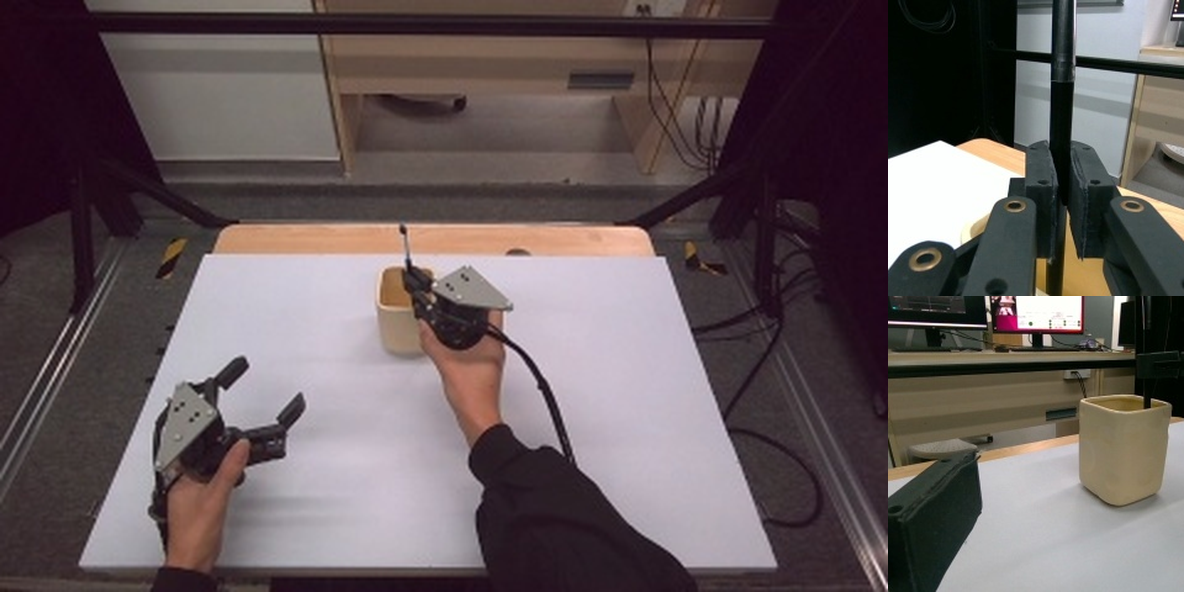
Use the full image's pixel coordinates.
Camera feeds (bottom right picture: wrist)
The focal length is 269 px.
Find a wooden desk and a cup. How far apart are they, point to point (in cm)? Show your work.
Wooden desk: at (999, 389), depth ≈ 140.7 cm
Cup: at (1126, 449), depth ≈ 26.7 cm
Difference in the image plane ≈ 54.0 cm
Depth difference = 140.7 - 26.7 = 114.0 cm
Total distance = sqrt(difference in the image plane^2 + depth difference^2) = sqrt(54.0^2 + 114.0^2) = 126.1 cm
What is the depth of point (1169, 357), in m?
0.25
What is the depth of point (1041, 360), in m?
1.38
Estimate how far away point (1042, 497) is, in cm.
31.8
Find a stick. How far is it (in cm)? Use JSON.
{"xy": [1146, 401], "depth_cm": 29.0}
